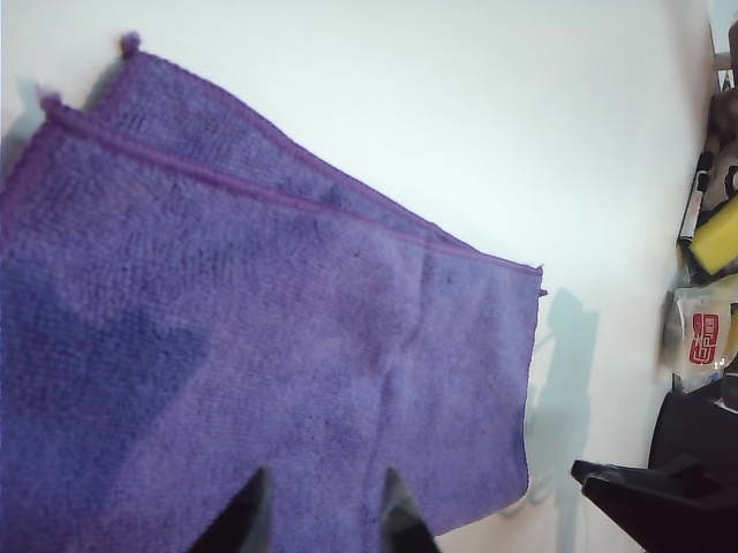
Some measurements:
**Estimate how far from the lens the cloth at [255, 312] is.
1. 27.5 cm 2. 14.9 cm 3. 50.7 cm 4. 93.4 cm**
2. 14.9 cm

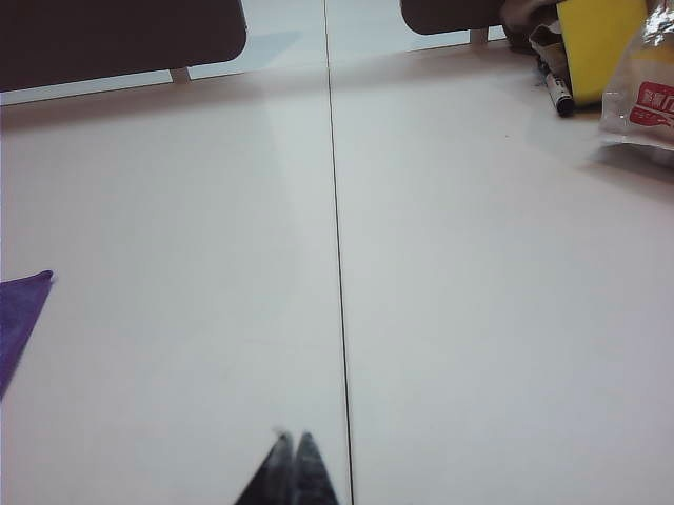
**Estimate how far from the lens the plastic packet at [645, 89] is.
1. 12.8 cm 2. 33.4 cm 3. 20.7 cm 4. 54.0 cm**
2. 33.4 cm

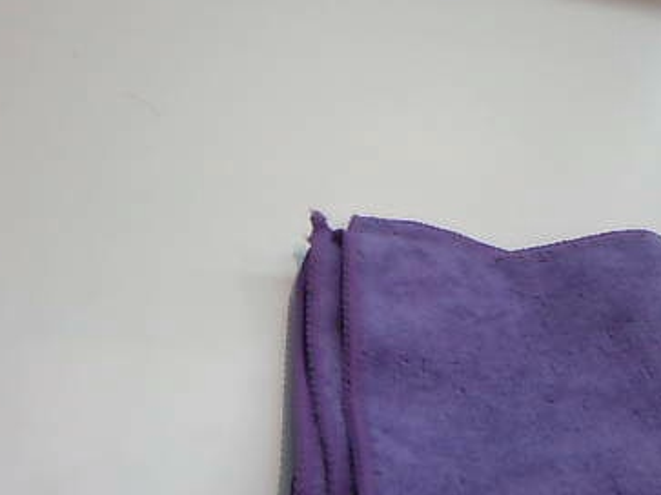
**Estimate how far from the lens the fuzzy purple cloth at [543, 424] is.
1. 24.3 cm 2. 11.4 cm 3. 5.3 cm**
1. 24.3 cm

